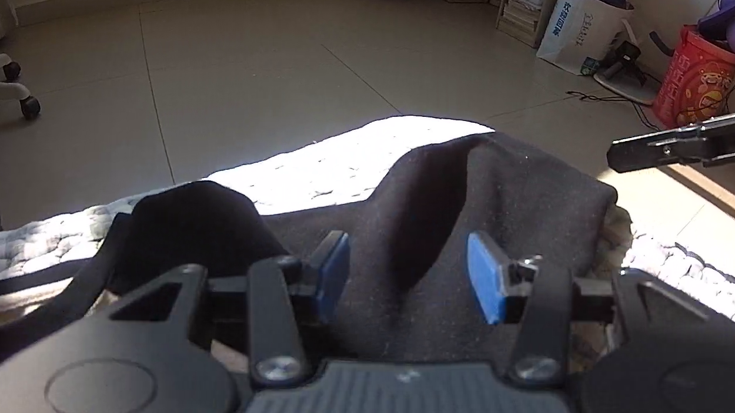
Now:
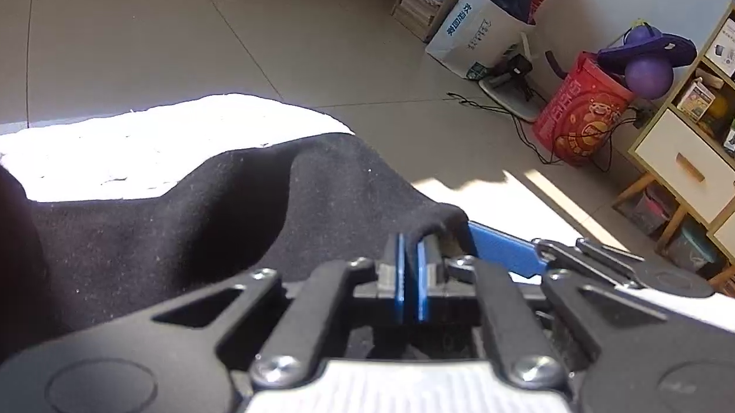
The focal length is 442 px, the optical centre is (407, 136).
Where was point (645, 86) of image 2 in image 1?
out of view
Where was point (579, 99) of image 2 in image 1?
[690, 73]
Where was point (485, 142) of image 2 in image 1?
[611, 132]
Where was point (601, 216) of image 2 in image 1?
[732, 185]
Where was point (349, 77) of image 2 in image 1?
[471, 94]
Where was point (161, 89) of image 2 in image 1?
[298, 135]
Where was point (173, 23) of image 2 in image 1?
[294, 74]
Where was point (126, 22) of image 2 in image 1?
[247, 81]
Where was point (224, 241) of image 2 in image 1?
[429, 222]
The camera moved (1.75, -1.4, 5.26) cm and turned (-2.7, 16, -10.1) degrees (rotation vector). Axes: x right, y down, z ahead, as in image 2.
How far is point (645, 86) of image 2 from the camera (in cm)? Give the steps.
Same point in image 1: out of view, so can't triangulate
Depth by eye ~ 131.0 cm
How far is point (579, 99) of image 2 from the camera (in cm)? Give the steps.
Same point in image 1: (690, 73)
Lens distortion: too large to triangulate
Depth by eye ~ 143.7 cm
